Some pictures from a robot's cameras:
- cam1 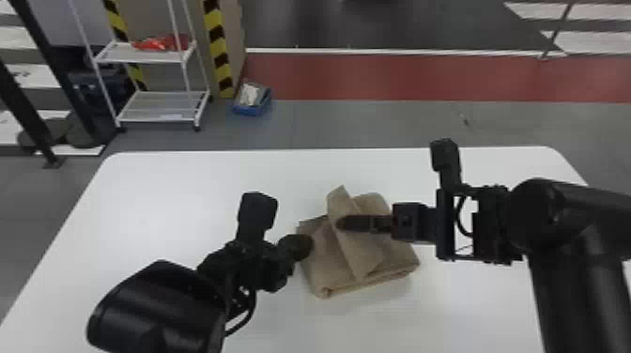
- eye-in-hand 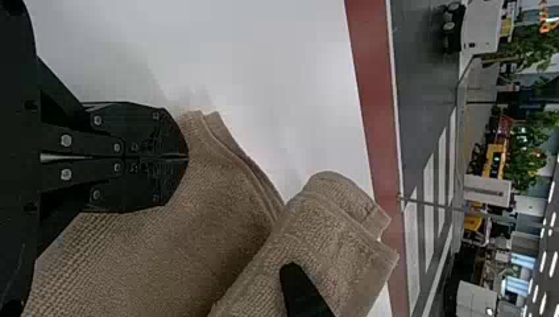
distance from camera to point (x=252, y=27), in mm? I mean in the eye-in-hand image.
259
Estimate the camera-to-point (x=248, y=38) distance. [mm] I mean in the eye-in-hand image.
258
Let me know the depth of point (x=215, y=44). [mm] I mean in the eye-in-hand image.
235
